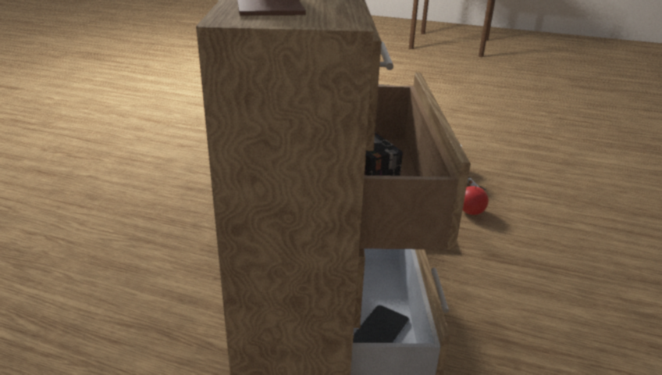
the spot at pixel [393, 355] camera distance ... 83.8cm
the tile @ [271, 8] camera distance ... 63.1cm
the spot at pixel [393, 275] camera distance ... 115.4cm
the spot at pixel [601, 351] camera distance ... 99.5cm
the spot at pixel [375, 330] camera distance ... 99.5cm
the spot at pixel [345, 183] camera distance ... 65.7cm
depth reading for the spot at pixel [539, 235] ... 133.2cm
